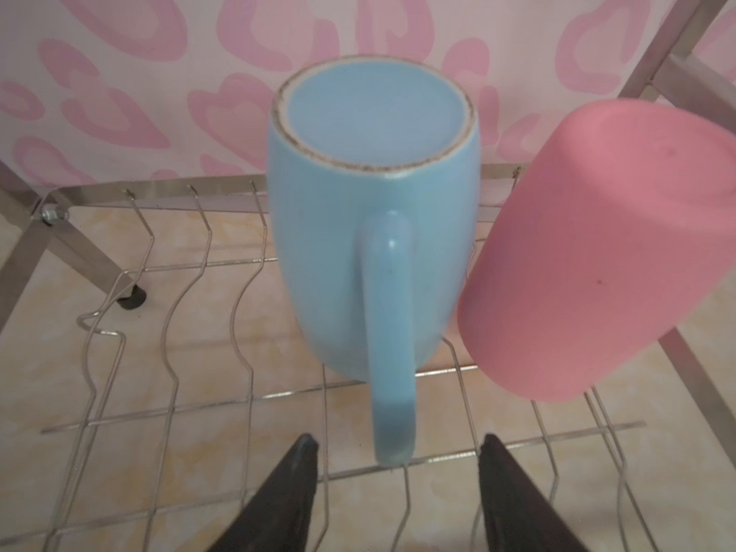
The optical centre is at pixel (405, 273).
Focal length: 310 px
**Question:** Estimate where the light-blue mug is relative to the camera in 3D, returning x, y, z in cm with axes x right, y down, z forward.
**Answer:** -0.5, -2.3, 7.6

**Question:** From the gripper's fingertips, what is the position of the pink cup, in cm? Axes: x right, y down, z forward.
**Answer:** 6.6, -6.9, -1.3

